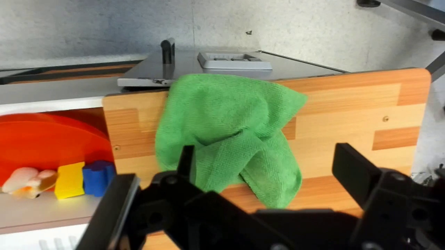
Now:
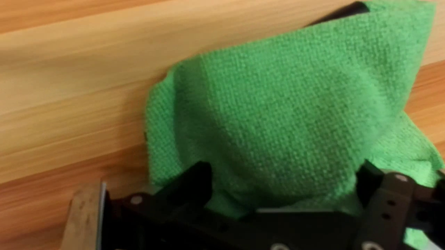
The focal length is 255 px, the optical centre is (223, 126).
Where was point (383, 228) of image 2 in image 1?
on the gripper
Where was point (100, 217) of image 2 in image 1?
on the gripper
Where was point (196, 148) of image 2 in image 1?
moved
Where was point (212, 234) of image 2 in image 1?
on the gripper
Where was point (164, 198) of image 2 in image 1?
on the gripper
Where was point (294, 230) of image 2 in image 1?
on the gripper
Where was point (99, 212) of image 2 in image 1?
on the gripper
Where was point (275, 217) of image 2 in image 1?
on the gripper
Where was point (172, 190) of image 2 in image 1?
on the gripper
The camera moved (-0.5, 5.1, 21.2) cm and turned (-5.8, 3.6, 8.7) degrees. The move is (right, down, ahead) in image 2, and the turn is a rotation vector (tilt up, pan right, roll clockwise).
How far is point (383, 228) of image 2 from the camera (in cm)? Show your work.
In image 1: it moves with the camera, so can't triangulate
Depth ≈ 7.6 cm
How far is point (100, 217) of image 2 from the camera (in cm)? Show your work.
In image 1: it moves with the camera, so can't triangulate
Depth ≈ 8.9 cm
